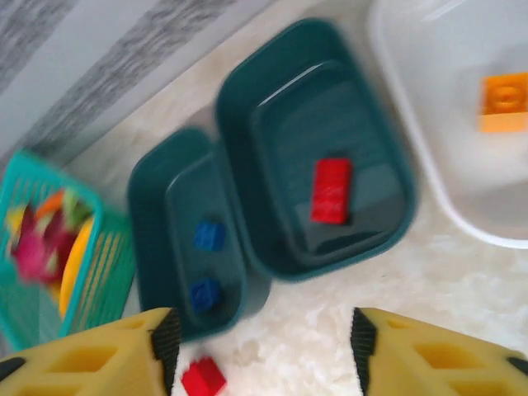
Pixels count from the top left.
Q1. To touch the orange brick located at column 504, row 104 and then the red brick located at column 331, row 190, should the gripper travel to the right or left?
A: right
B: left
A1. B

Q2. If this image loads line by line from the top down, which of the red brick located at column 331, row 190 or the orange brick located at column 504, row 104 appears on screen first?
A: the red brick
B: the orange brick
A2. B

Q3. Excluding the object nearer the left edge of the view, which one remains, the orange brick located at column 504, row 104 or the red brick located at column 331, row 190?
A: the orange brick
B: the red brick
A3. A

